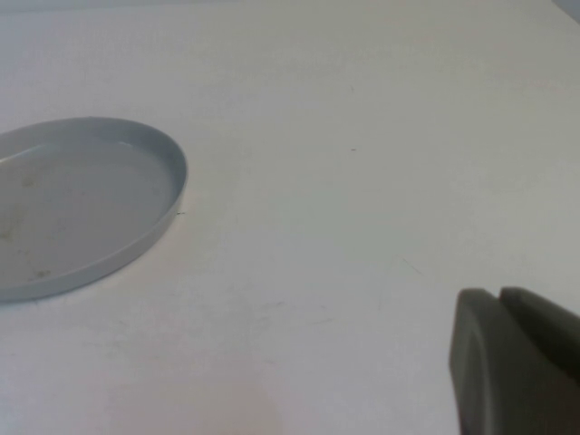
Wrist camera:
Which one is deeper in the image, the spot at pixel (475, 359) or the spot at pixel (90, 410)?
1. the spot at pixel (90, 410)
2. the spot at pixel (475, 359)
1.
Which one is deeper in the image, the spot at pixel (366, 300) or the spot at pixel (54, 51)?
1. the spot at pixel (54, 51)
2. the spot at pixel (366, 300)
1.
Which one is deeper in the image, the spot at pixel (53, 67) or the spot at pixel (96, 188)?
1. the spot at pixel (53, 67)
2. the spot at pixel (96, 188)
1.
How much distance separates the camera from the spot at pixel (130, 316)?
1. 31 cm
2. 59 cm
1.
